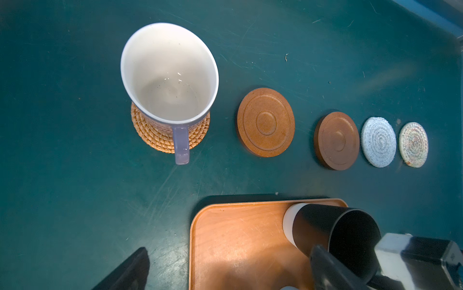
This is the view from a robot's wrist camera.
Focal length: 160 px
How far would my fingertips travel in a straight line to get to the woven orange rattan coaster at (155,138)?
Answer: 18.0 centimetres in a straight line.
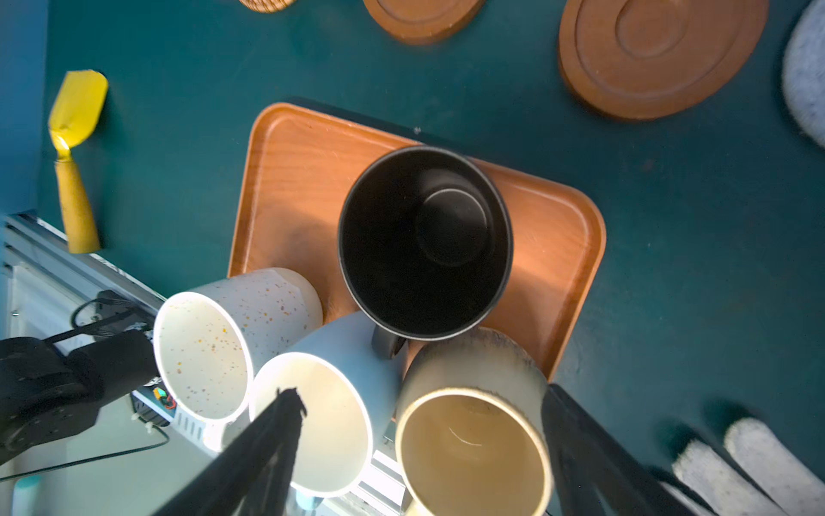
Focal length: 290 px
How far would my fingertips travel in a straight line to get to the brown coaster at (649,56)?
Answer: 23.9 centimetres in a straight line.
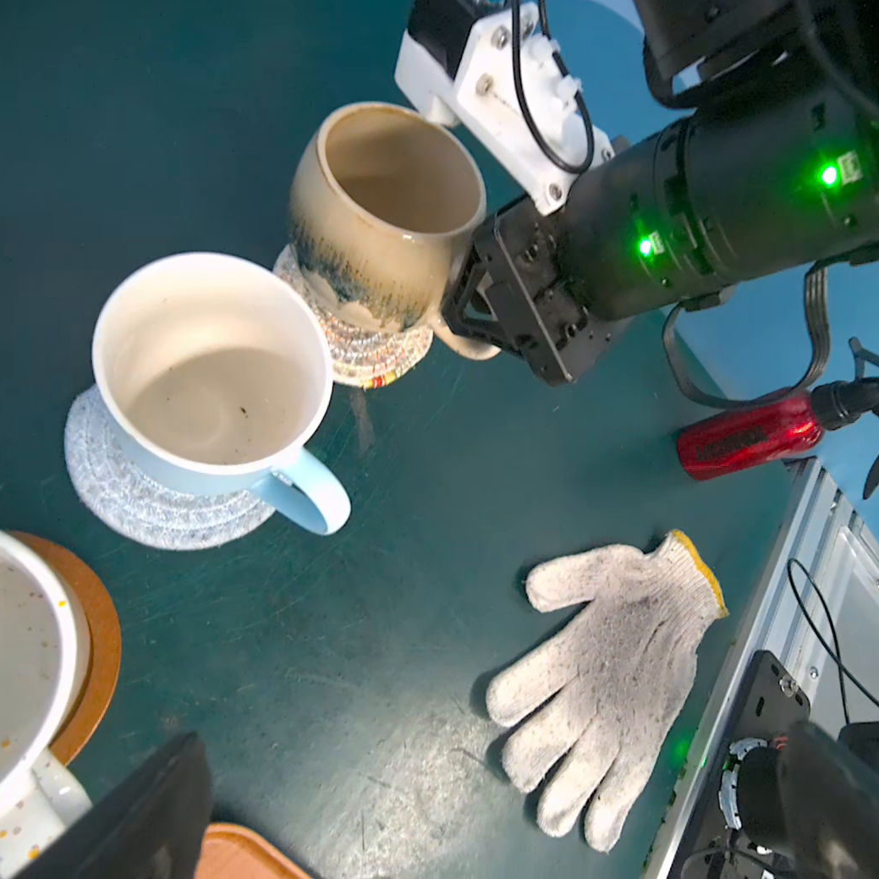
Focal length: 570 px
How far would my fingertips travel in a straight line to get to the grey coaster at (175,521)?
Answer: 24.7 centimetres in a straight line.
